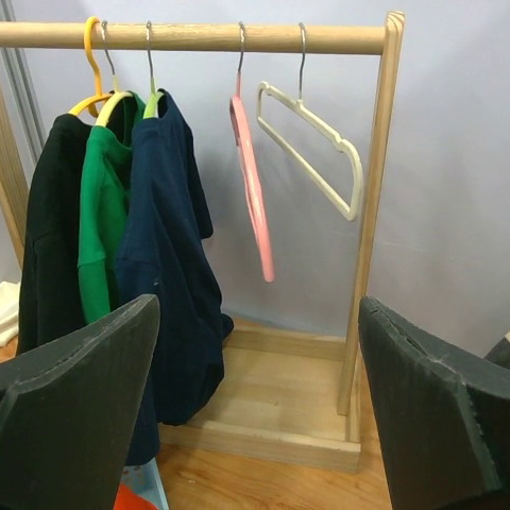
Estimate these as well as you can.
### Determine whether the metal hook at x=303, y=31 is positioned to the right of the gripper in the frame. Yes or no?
Yes.

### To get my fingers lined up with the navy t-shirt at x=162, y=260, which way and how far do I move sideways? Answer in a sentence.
My estimate is 10.6 centimetres to the left.

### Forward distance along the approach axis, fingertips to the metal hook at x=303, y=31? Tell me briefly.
Looks like 38.2 centimetres.

